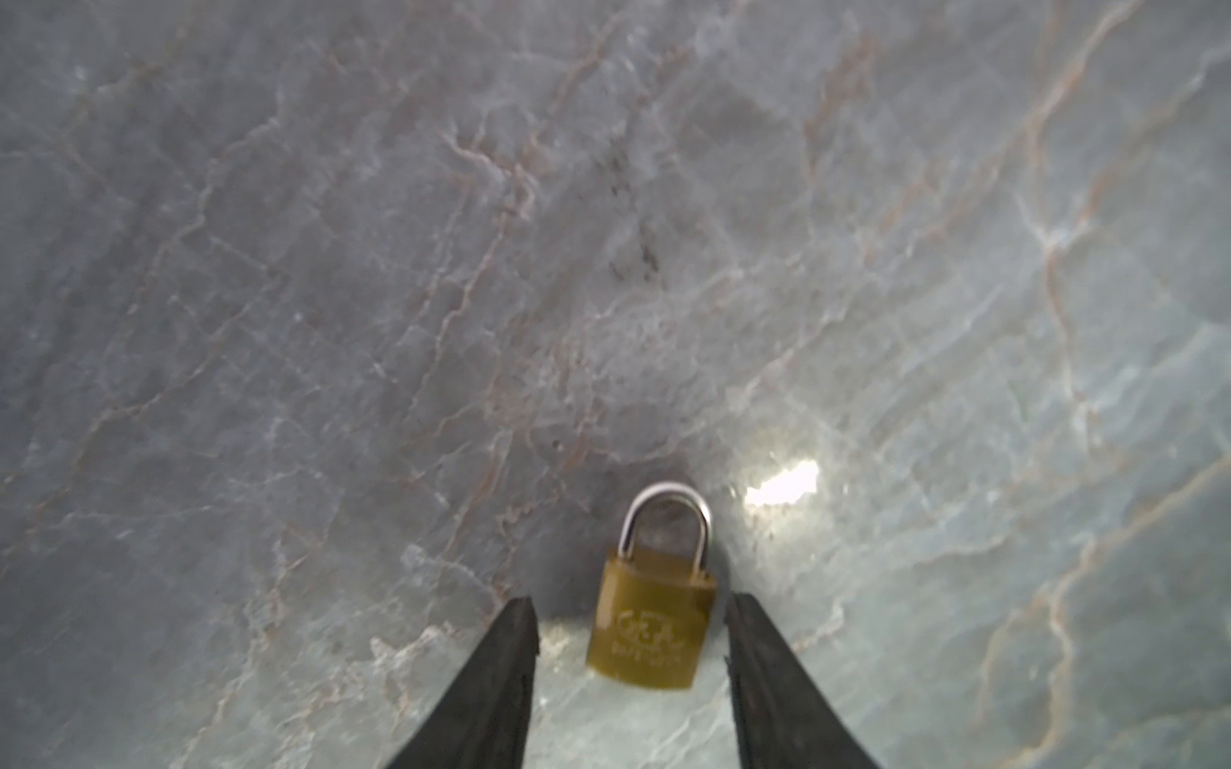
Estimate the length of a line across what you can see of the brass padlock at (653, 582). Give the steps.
Physical span ≈ 2.4 cm
Endpoints: (604, 572), (715, 596)
Span in pixels = √((715 - 604)² + (596 - 572)²) = 114 px
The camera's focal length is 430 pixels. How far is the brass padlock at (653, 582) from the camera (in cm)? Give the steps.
Distance from the camera = focal length × physical span / span in pixels = 430 × 2.4 / 114 = 9.1 cm
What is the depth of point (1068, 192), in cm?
9.0
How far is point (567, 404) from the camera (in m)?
0.10
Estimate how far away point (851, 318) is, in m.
0.09
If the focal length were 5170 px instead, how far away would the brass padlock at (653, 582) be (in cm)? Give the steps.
Distance from the camera = focal length × physical span / span in pixels = 5170 × 2.4 / 114 = 108.8 cm
